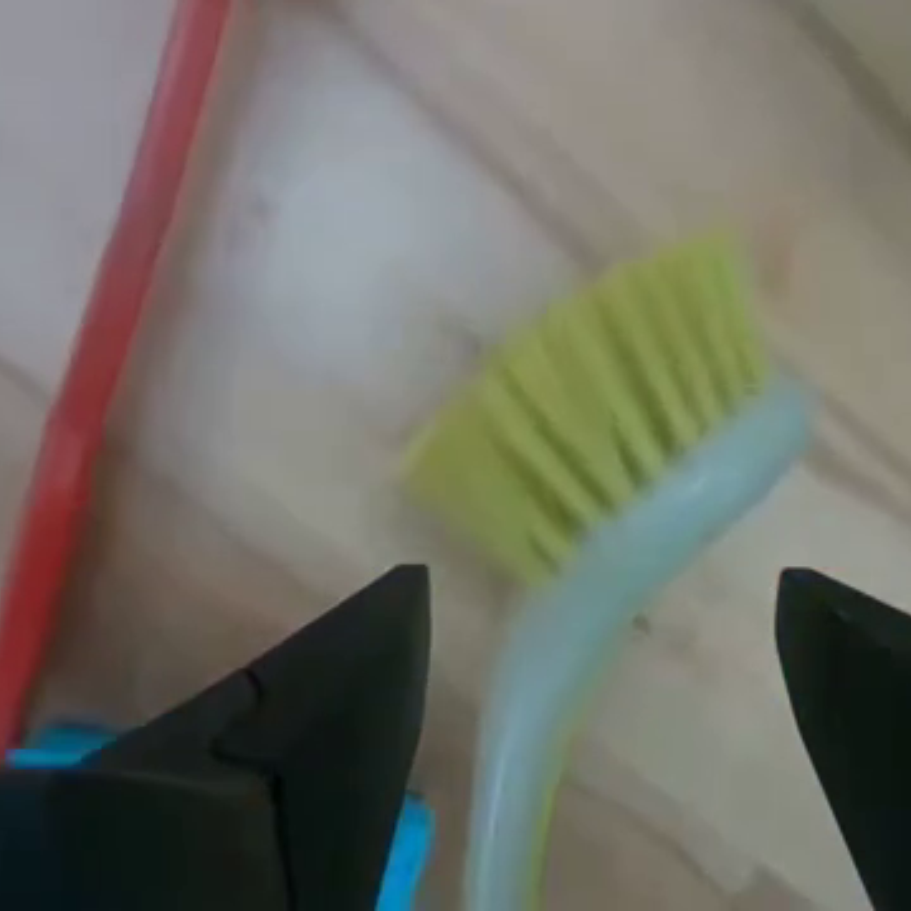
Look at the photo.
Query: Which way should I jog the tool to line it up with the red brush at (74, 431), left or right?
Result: left
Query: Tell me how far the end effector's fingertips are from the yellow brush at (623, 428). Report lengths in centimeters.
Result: 4.7
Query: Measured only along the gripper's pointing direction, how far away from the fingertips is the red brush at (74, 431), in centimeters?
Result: 2.7
